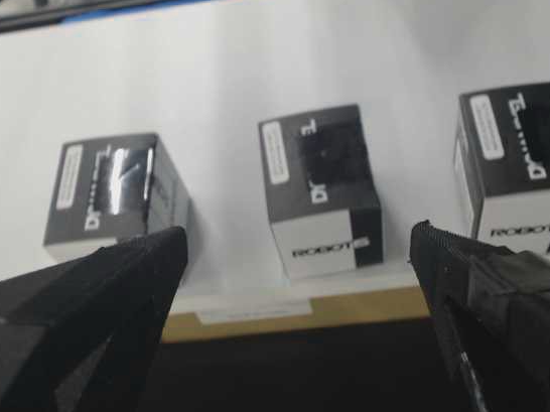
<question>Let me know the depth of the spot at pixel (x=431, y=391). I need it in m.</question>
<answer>About 0.389 meters.</answer>
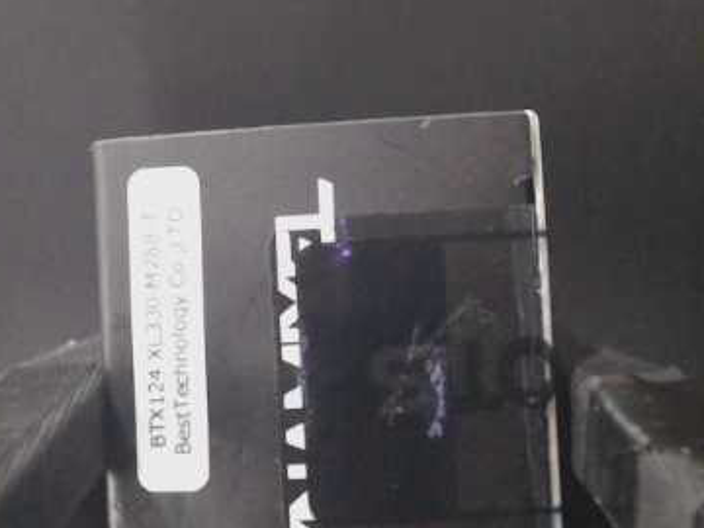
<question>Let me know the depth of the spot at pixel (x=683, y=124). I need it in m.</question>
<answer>About 0.216 meters.</answer>
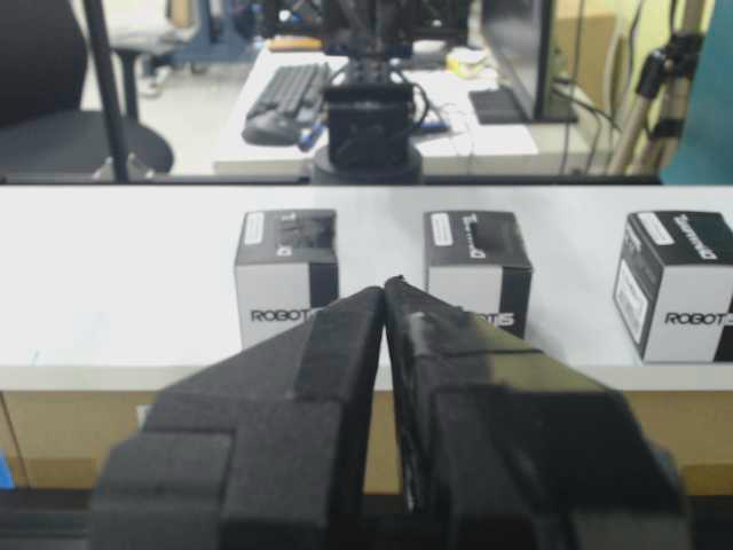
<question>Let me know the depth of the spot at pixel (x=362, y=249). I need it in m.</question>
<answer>About 0.467 meters.</answer>
